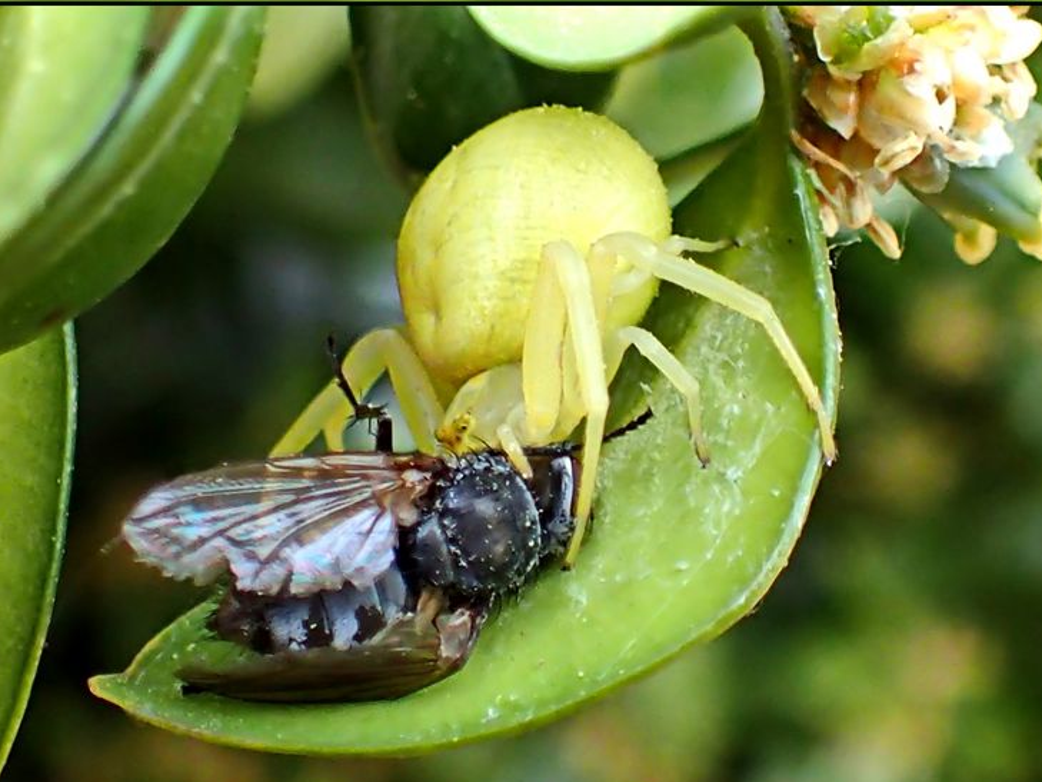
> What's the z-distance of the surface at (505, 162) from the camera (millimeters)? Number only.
54
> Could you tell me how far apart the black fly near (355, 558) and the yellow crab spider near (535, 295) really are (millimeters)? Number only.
9
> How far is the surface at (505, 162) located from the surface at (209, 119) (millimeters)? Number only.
16
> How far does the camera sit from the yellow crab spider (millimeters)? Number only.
56
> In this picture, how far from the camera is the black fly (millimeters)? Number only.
53
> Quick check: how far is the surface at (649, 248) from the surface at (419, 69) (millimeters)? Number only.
8
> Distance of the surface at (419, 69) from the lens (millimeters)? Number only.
57
